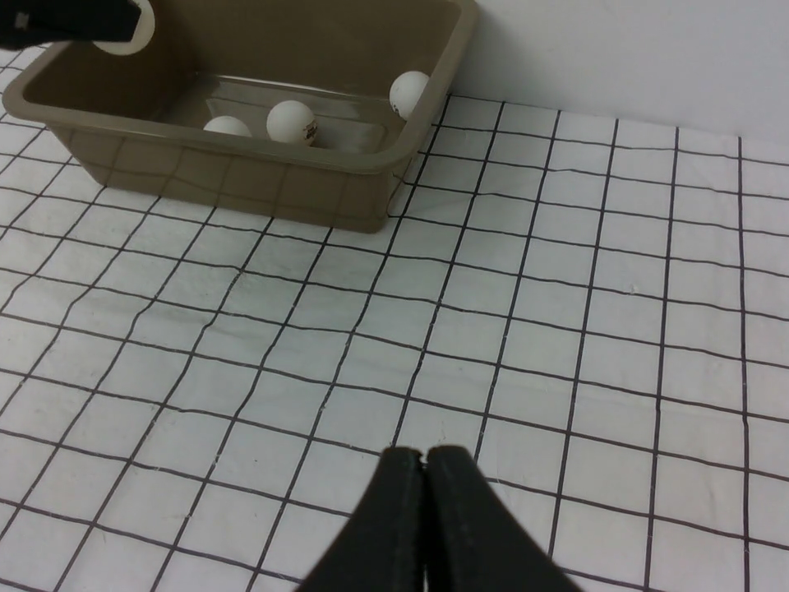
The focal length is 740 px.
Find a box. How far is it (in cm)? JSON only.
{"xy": [253, 178], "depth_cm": 51.9}
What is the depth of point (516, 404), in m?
0.443
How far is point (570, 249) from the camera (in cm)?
52.8
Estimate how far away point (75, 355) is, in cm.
48.4
